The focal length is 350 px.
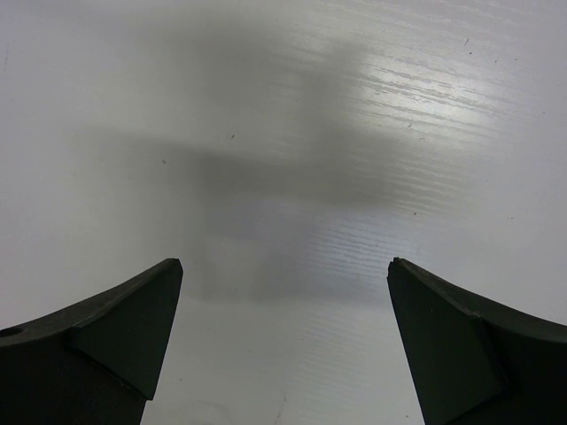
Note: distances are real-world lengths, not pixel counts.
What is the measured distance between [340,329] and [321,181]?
9.4 centimetres

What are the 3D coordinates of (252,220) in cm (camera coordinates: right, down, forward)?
(-2.1, 0.2, 19.3)

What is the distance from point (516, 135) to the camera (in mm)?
164

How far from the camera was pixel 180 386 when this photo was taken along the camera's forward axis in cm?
24.2

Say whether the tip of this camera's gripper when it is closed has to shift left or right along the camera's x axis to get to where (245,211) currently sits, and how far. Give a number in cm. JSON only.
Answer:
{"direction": "left", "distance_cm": 2.1}

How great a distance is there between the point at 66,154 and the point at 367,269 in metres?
0.180

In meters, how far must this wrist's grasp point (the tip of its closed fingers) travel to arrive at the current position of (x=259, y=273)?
0.059

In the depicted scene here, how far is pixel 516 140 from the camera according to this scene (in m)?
0.165

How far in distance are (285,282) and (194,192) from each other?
0.073 metres

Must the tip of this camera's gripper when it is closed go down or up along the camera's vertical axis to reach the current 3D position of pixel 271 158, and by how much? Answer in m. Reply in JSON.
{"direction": "up", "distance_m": 0.052}

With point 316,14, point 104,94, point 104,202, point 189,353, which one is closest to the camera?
point 316,14

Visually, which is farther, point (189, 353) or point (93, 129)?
point (189, 353)

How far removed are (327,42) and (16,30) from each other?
15.4 centimetres

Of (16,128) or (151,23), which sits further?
(16,128)

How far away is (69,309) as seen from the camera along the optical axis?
9.2cm

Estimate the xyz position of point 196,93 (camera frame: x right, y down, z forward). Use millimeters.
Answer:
(-47, -62, 173)

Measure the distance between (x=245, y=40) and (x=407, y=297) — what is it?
0.439 ft

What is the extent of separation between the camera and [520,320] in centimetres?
8.0

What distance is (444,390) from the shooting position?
97mm

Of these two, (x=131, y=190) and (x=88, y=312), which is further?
(x=131, y=190)

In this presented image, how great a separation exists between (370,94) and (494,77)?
56 millimetres

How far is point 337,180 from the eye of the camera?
0.181m

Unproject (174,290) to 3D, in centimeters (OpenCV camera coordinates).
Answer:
(-4.6, 3.0, 13.9)

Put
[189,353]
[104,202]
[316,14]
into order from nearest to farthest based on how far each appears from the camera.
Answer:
1. [316,14]
2. [104,202]
3. [189,353]

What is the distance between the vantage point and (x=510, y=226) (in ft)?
0.588

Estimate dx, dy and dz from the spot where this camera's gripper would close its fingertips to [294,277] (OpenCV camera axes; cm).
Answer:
(0.5, 1.4, 5.4)

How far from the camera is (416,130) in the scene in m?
0.168
